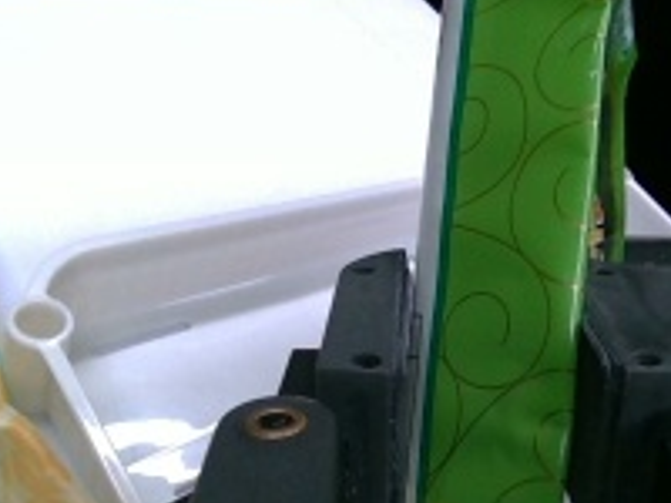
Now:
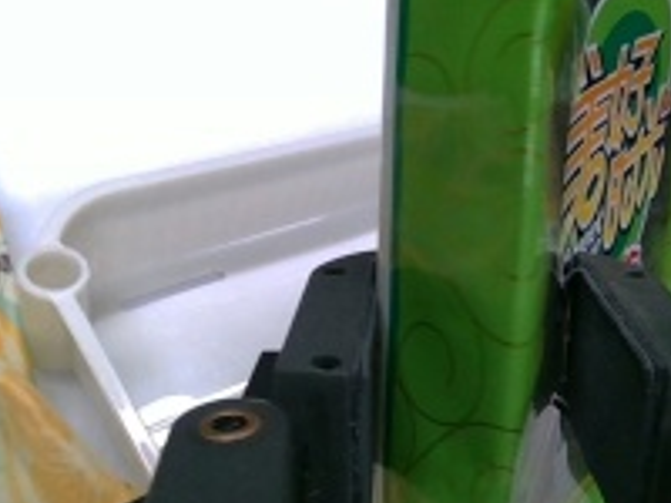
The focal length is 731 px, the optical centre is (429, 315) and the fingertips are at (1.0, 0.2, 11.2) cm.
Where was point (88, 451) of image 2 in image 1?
[80, 490]
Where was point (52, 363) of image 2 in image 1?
[29, 406]
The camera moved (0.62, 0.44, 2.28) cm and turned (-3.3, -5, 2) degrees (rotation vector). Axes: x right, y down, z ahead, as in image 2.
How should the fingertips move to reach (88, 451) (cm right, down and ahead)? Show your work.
In image 1: (80, 490)
Lens distortion: small
With the camera's turn undone = (80, 490) rotated by (3.3, 5, -2) degrees = (164, 451)
Disparity in x = 164 - 88 = 76 px
Pixels from centre = 164 - 429 = -265 px
Depth = (focal length · move right - pixels from centre · move ahead) / disparity = (731 · 0.62 - (-265) · 2.28) / 76 = (453.22 - (-604.2)) / 76 = 1057.42 / 76 = 13.9 cm
Right of the camera = (x - centre x) · depth / focal length = (88 - 429) · 13.9 / 731 = -6.5 cm
Down from the camera = (y - centre y) · depth / focal length = (451 - 315) · 13.9 / 731 = 2.6 cm
Offset = (right, down, depth) - fingertips = (-6.5, 2.6, 13.9) - (1.0, 0.2, 11.2) = (-7.5, 2.4, 2.7) cm
Between the fingers? no
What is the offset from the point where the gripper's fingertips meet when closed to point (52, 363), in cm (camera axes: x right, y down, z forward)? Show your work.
In image 1: (29, 406)
Lens distortion: small
With the camera's turn undone = (29, 406) rotated by (3.3, 5, -2) degrees = (113, 373)
Disparity in x = 113 - 52 = 61 px
Pixels from centre = 113 - 429 = -316 px
Depth = (focal length · move right - pixels from centre · move ahead) / disparity = (731 · 0.62 - (-316) · 2.28) / 61 = (453.22 - (-720.48)) / 61 = 1173.7 / 61 = 19.2 cm
Right of the camera = (x - centre x) · depth / focal length = (52 - 429) · 19.2 / 731 = -9.9 cm
Down from the camera = (y - centre y) · depth / focal length = (363 - 315) · 19.2 / 731 = 1.3 cm
Offset = (right, down, depth) - fingertips = (-9.9, 1.3, 19.2) - (1.0, 0.2, 11.2) = (-10.9, 1.1, 8.0) cm
Between the fingers? no
